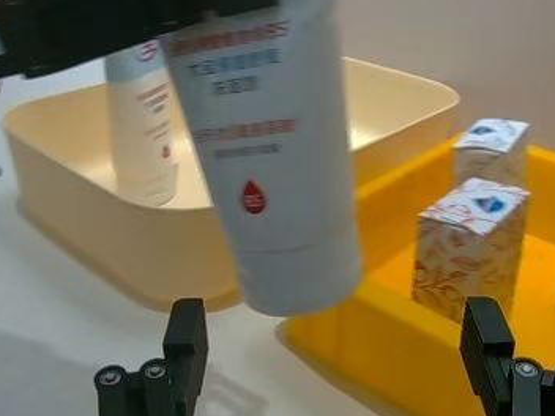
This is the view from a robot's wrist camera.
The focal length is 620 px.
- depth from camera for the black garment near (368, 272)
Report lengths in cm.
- This image doesn't seem to have a black garment in it.
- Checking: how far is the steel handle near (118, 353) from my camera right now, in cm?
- I don't see the steel handle anywhere in the frame.
- What's the z-distance of the spot at pixel (344, 218) from the camera, in cm?
- That's 21.7 cm.
- Give a pixel on a cream bin, and its distance along the optical axis in cm.
- (67, 188), 42.8 cm
- checking depth order, the spot at pixel (506, 85) or the spot at pixel (483, 279) nearer the camera?
- I'd say the spot at pixel (483, 279).
